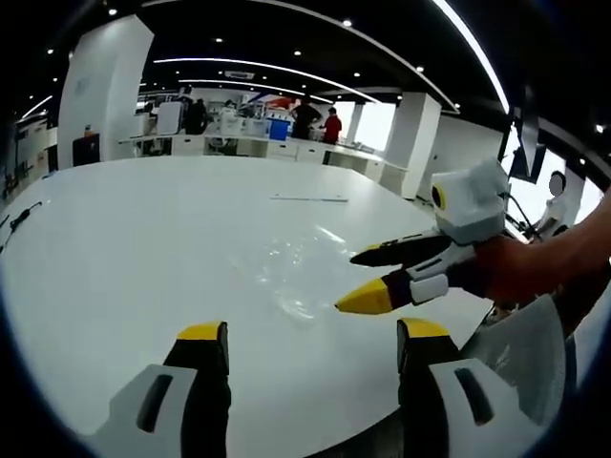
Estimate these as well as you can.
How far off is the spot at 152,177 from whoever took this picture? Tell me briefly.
Depth: 56.0 cm.
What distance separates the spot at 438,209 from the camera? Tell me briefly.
Its depth is about 17.7 cm.
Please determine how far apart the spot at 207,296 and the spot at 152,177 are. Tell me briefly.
It's about 61.5 cm.
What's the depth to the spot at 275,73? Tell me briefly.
The spot at 275,73 sits about 500.1 cm away.
